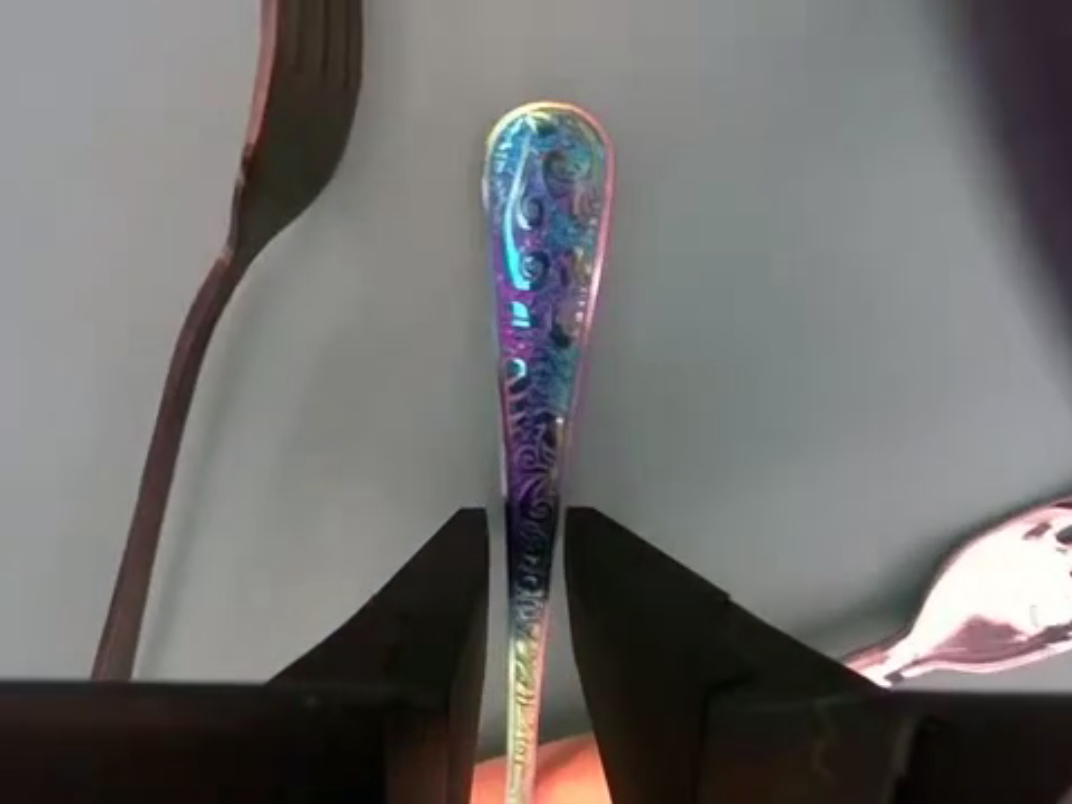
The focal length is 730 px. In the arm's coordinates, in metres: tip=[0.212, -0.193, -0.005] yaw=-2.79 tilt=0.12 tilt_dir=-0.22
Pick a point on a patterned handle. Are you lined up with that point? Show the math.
Patterned handle: at (530, 548)
Going straight down, the gripper lands at: (522, 536)
Error right in the picture ≈ 0.002 m
Error up in the picture ≈ -0.001 m
Picture right, in the arm's axes = (cos(yaw), sin(yaw)) = (cos(-2.79), sin(-2.79)) = (-0.939, -0.344)
Picture up, in the arm's axes = (-sin(yaw), cos(yaw)) = (0.344, -0.939)
Move = error right · picture right + error up · picture up = 0.002 · (-0.939, -0.344) + (-0.001) · (0.344, -0.939) = (-0.002, 0.000) m
Goal = tip + move = (0.212, -0.193) + (-0.002, 0.000) = (0.210, -0.193) m
Distance to move = √((-0.002)² + 0.000²) = 0.002 m
Lined up (within 0.02 m)? 0.002 < 0.02, so yes
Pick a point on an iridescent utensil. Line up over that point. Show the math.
Iridescent utensil: at (541, 291)
Going straight down, the gripper lands at: (522, 536)
Error right in the picture ≈ 0.002 m
Error up in the picture ≈ 0.037 m
Picture right, in the arm's axes = (cos(yaw), sin(yaw)) = (cos(-2.79), sin(-2.79)) = (-0.939, -0.344)
Picture up, in the arm's axes = (-sin(yaw), cos(yaw)) = (0.344, -0.939)
Move = error right · picture right + error up · picture up = 0.002 · (-0.939, -0.344) + 0.037 · (0.344, -0.939) = (0.011, -0.035) m
Goal = tip + move = (0.212, -0.193) + (0.011, -0.035) = (0.223, -0.228) m
Distance to move = √(0.011² + (-0.035)²) = 0.037 m
Lined up before moving (within 0.02 m)? 0.037 ≥ 0.02, so no
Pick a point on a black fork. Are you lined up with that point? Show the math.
Black fork: at (300, 130)
Going straight down, the gripper lands at: (522, 536)
Error right in the picture ≈ -0.028 m
Error up in the picture ≈ 0.057 m
Picture right, in the arm's axes = (cos(yaw), sin(yaw)) = (cos(-2.79), sin(-2.79)) = (-0.939, -0.344)
Picture up, in the arm's axes = (-sin(yaw), cos(yaw)) = (0.344, -0.939)
Move = error right · picture right + error up · picture up = -0.028 · (-0.939, -0.344) + 0.057 · (0.344, -0.939) = (0.046, -0.044) m
Goal = tip + move = (0.212, -0.193) + (0.046, -0.044) = (0.258, -0.237) m
Distance to move = √(0.046² + (-0.044)²) = 0.064 m
Lined up (within 0.02 m)? 0.064 ≥ 0.02, so no
